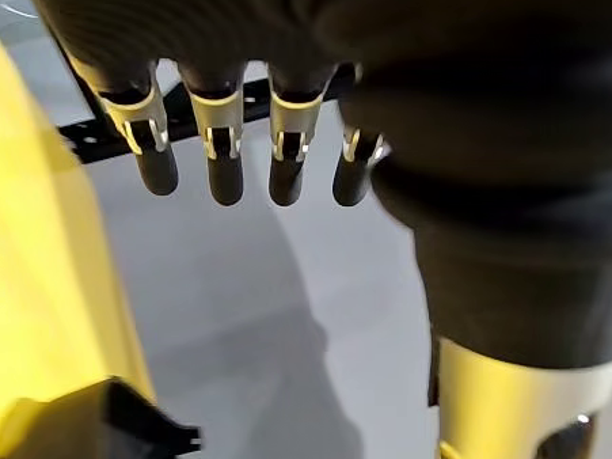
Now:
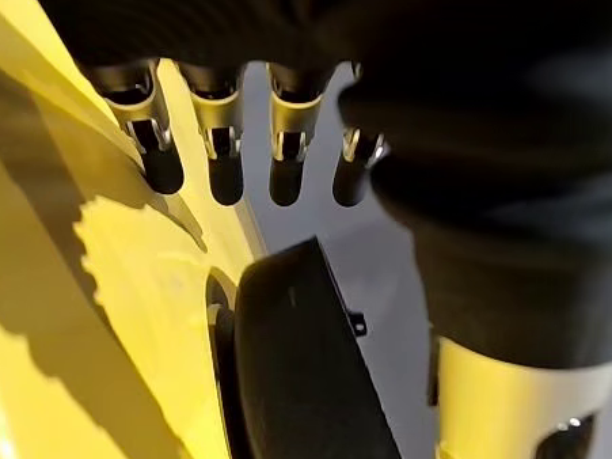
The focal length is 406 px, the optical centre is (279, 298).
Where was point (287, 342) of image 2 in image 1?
out of view
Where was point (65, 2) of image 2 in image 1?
on the gripper
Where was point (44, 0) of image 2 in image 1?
on the gripper
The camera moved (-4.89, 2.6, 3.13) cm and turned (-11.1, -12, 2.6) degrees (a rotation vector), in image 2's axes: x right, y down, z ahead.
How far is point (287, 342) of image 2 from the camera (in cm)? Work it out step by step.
In image 1: out of view, so can't triangulate
Depth ≈ 12.2 cm
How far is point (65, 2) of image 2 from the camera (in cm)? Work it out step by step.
In image 1: it moves with the camera, so can't triangulate
Depth ≈ 6.2 cm
